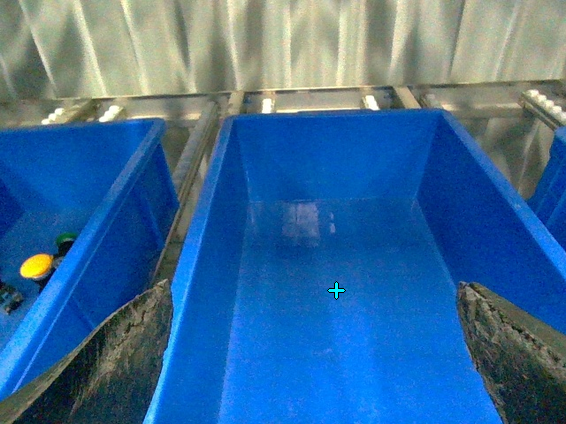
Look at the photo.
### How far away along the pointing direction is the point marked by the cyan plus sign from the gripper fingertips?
308 millimeters

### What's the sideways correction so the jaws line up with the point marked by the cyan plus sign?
right by 68 millimeters

